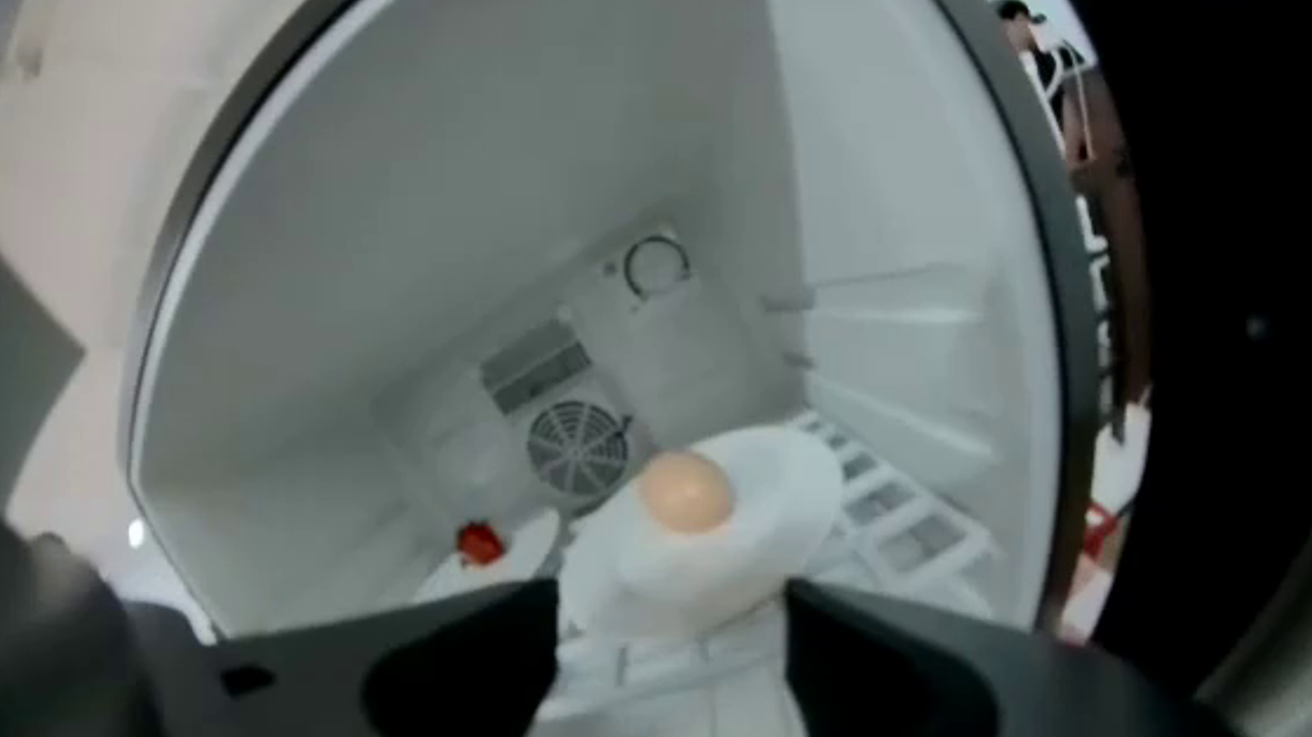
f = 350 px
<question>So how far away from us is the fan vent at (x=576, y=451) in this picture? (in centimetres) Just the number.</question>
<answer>27.8</answer>
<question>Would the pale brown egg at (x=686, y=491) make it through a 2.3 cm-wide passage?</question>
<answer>Nope</answer>
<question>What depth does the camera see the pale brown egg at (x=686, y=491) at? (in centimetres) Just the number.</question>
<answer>15.8</answer>
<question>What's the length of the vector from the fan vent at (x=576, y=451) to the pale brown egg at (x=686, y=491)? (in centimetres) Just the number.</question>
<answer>14.4</answer>
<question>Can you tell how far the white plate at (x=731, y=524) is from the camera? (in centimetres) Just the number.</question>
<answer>17.1</answer>
